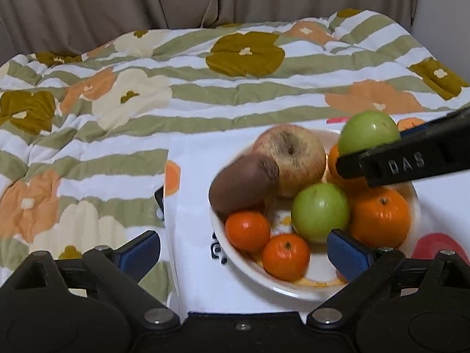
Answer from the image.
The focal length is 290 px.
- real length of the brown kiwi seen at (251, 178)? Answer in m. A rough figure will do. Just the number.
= 0.06
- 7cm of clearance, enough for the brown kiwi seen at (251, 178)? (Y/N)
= Y.
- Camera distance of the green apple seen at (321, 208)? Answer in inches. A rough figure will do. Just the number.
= 9
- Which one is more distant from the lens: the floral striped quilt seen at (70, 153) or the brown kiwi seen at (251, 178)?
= floral striped quilt
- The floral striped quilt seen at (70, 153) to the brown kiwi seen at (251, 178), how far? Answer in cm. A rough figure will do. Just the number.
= 66
